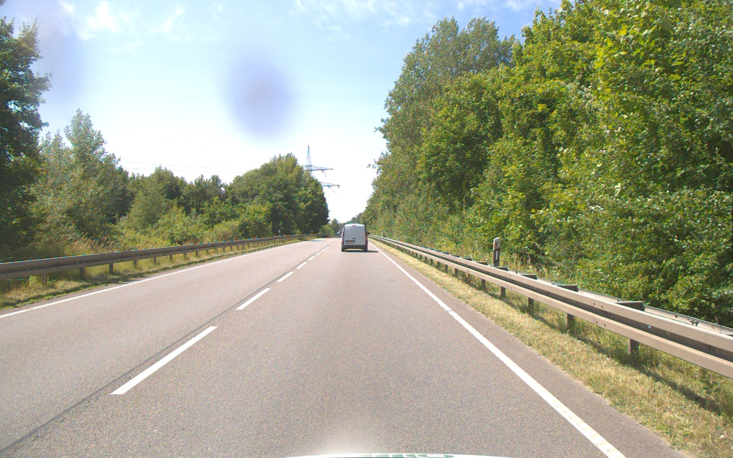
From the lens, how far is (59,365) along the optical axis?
686 cm

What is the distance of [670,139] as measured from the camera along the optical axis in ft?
28.0

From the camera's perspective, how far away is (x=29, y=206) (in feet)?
74.9

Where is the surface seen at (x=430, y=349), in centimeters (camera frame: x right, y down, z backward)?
(75, 153, -797)

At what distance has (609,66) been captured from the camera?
9803 millimetres

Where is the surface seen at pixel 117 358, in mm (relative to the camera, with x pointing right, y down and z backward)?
(-2964, 1482, -7166)

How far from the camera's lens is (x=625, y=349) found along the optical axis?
6.81 m

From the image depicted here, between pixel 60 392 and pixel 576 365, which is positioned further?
pixel 576 365

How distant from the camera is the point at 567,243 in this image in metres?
17.5

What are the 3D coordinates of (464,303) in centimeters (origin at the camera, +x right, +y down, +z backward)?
(187, 153, -1259)

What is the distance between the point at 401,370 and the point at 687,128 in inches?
234

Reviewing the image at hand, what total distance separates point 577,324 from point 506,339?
1111 millimetres

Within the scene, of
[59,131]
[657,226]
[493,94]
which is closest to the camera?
[657,226]

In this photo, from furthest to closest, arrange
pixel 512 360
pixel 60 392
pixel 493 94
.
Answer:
pixel 493 94, pixel 512 360, pixel 60 392

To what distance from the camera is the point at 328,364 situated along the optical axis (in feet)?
23.0

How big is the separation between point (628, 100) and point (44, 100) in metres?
19.7

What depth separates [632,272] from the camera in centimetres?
992

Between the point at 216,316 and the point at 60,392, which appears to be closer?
the point at 60,392

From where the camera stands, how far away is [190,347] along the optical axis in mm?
7883

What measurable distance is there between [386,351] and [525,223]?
17339 mm

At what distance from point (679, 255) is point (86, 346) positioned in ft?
26.4

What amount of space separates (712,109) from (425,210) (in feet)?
139
